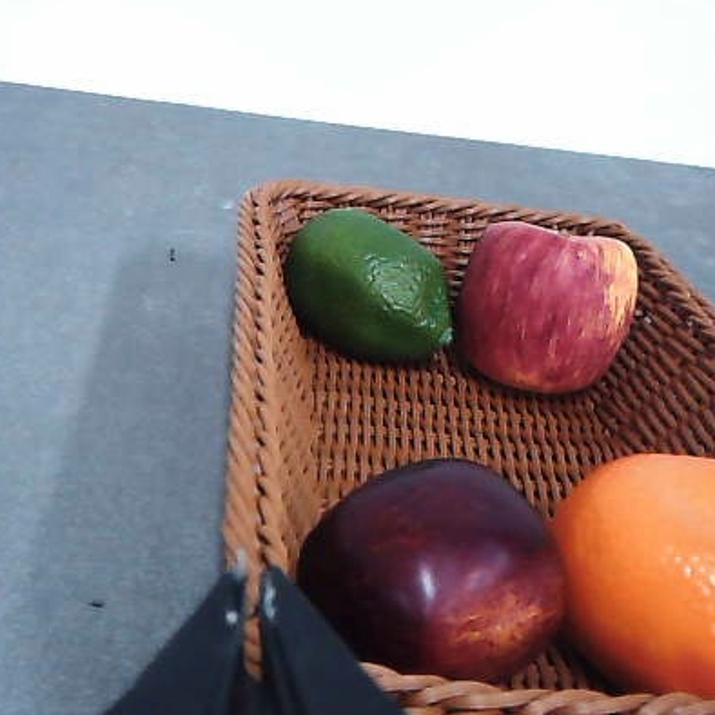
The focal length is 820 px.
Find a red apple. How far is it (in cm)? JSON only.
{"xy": [547, 302], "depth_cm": 32.8}
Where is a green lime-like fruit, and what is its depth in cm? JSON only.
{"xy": [365, 287], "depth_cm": 34.6}
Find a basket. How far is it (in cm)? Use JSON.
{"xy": [320, 420], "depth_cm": 33.3}
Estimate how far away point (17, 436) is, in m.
0.321
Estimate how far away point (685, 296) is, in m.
0.352
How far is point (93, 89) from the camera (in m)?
0.682
